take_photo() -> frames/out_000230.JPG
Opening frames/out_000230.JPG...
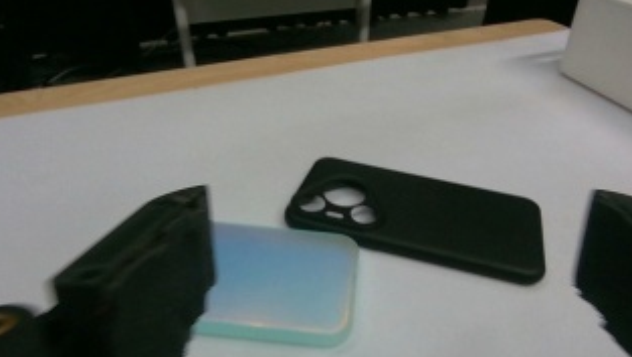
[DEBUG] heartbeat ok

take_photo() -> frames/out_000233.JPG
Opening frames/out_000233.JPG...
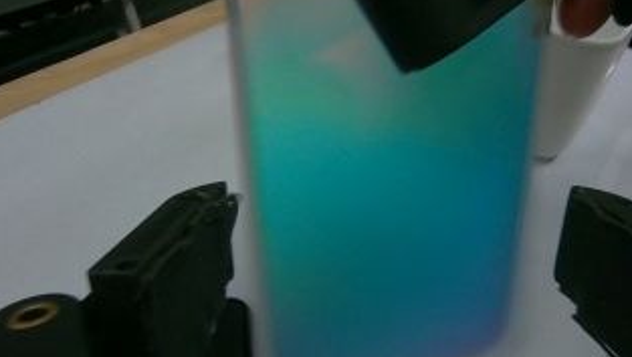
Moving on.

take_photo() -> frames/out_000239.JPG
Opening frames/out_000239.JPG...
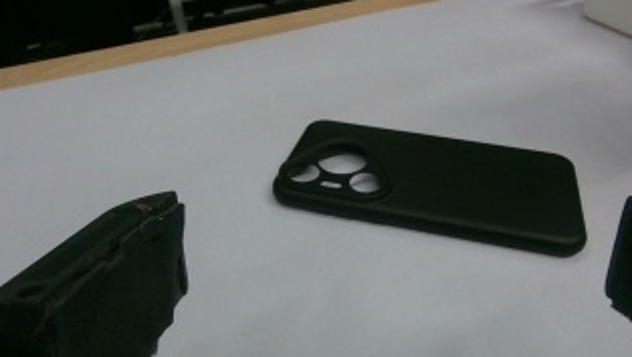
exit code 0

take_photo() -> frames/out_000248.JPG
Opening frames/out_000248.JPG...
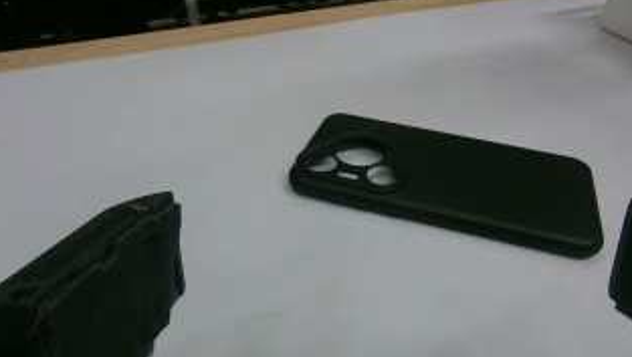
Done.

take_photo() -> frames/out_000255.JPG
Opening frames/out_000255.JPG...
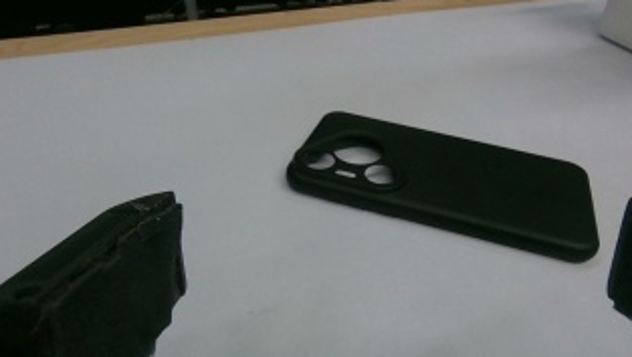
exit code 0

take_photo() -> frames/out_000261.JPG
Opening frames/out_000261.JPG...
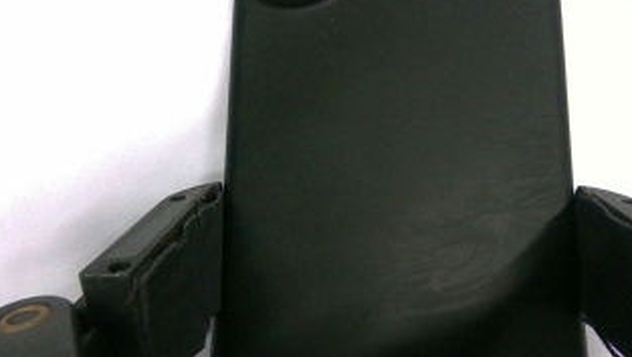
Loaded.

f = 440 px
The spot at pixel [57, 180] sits 111 millimetres from the camera.
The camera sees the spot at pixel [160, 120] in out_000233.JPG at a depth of 362 millimetres.
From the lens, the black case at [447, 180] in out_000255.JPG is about 235 millimetres away.
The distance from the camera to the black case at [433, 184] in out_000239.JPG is 235 millimetres.
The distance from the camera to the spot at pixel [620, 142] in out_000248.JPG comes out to 277 millimetres.
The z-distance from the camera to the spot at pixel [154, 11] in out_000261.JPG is 119 millimetres.
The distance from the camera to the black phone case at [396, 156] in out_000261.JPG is 86 millimetres.
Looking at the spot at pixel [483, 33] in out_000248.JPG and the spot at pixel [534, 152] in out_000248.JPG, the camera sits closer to the spot at pixel [534, 152] in out_000248.JPG.
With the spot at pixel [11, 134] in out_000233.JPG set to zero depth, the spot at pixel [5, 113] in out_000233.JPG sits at 57 millimetres.
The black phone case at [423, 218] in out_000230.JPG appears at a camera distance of 278 millimetres.
